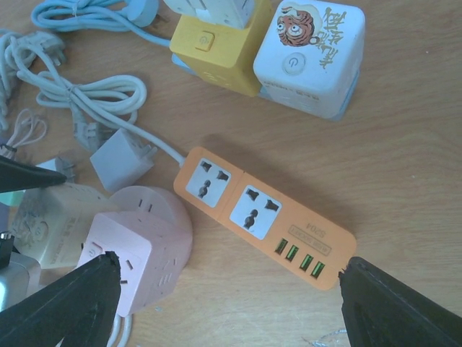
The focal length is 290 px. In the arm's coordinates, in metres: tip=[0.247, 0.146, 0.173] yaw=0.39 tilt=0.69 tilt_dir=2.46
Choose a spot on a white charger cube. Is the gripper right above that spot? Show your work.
White charger cube: pixel (308, 59)
Going straight down, the gripper lands at: (295, 238)
Gap right in the picture ≈ 0.021 m
Gap up in the picture ≈ 0.111 m
Picture right, in the arm's axes = (cos(yaw), sin(yaw)) = (cos(0.39), sin(0.39)) = (0.925, 0.380)
Picture up, in the arm's axes = (-sin(yaw), cos(yaw)) = (-0.380, 0.925)
Move = gap right × picture right + gap up × picture up = 0.021 × (0.925, 0.380) + 0.111 × (-0.380, 0.925) = (-0.023, 0.111) m
New position = tip + move = (0.247, 0.146) + (-0.023, 0.111) = (0.224, 0.257) m
Distance to move = √((-0.023)² + 0.111²) = 0.113 m
Lined up (within 0.02 m)? 0.113 ≥ 0.02, so no
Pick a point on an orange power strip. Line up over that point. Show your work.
Orange power strip: pixel (305, 242)
Going straight down, the gripper lands at: (295, 238)
Gap right in the picture ≈ 0.006 m
Gap up in the picture ≈ -0.003 m
Picture right, in the arm's axes = (cos(yaw), sin(yaw)) = (cos(0.39), sin(0.39)) = (0.925, 0.380)
Picture up, in the arm's axes = (-sin(yaw), cos(yaw)) = (-0.380, 0.925)
Move = gap right × picture right + gap up × picture up = 0.006 × (0.925, 0.380) + (-0.003) × (-0.380, 0.925) = (0.007, 0.000) m
New position = tip + move = (0.247, 0.146) + (0.007, 0.000) = (0.254, 0.146) m
Distance to move = √(0.007² + 0.000²) = 0.007 m
Lined up before moving (within 0.02 m)? 0.007 < 0.02, so yes
